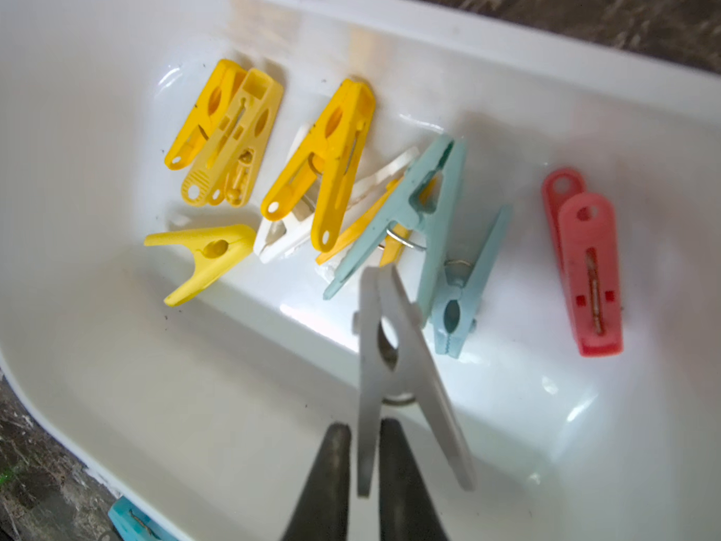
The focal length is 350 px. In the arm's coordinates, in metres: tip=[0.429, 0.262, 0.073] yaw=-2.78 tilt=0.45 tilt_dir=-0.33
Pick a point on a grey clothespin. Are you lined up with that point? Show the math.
Grey clothespin: at (369, 375)
Going straight down, the gripper lands at: (364, 441)
Gap right in the picture ≈ 0.003 m
Gap up in the picture ≈ 0.021 m
Picture right, in the arm's axes = (cos(yaw), sin(yaw)) = (cos(-2.78), sin(-2.78)) = (-0.935, -0.354)
Picture up, in the arm's axes = (-sin(yaw), cos(yaw)) = (0.354, -0.935)
Move = gap right × picture right + gap up × picture up = 0.003 × (-0.935, -0.354) + 0.021 × (0.354, -0.935) = (0.005, -0.021) m
Target = tip + move = (0.429, 0.262) + (0.005, -0.021) = (0.434, 0.241) m
Distance to move = √(0.005² + (-0.021)²) = 0.022 m
Lined up (within 0.02 m)? 0.022 ≥ 0.02, so no
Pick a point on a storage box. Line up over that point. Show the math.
Storage box: at (134, 390)
Going straight down, the gripper lands at: (364, 441)
Gap right in the picture ≈ -0.118 m
Gap up in the picture ≈ -0.025 m (as if seen from straight overhead; perspective puts the point's pixel above the landing spot)
Picture right, in the arm's axes = (cos(yaw), sin(yaw)) = (cos(-2.78), sin(-2.78)) = (-0.935, -0.354)
Picture up, in the arm's axes = (-sin(yaw), cos(yaw)) = (0.354, -0.935)
Move = gap right × picture right + gap up × picture up = -0.118 × (-0.935, -0.354) + (-0.025) × (0.354, -0.935) = (0.101, 0.065) m
Target = tip + move = (0.429, 0.262) + (0.101, 0.065) = (0.530, 0.327) m
Distance to move = √(0.101² + 0.065²) = 0.120 m
Lined up before moving (within 0.02 m)? 0.120 ≥ 0.02, so no
